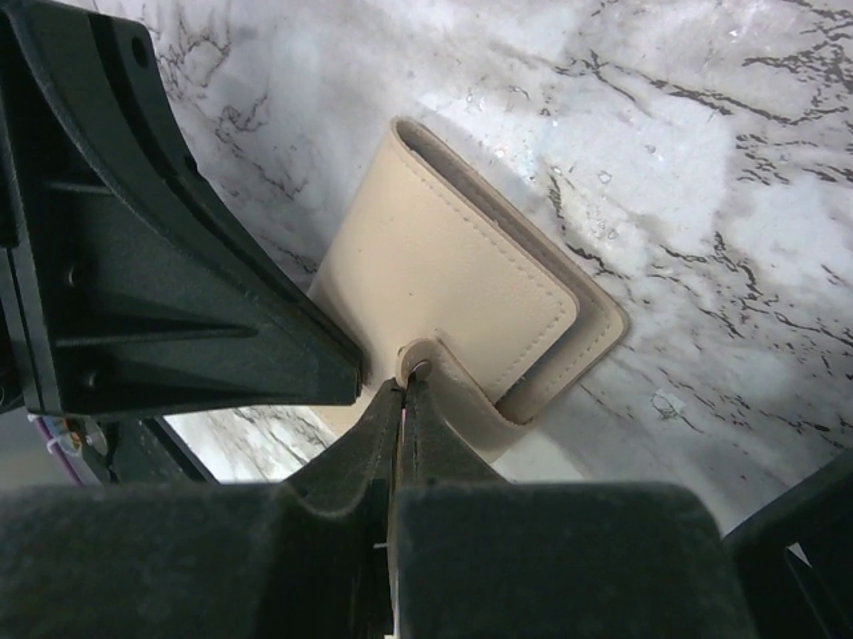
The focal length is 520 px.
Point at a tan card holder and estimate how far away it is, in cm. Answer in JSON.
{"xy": [436, 273], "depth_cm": 13.6}
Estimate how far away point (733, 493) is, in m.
0.126
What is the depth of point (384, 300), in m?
0.151
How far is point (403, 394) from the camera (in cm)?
13.2
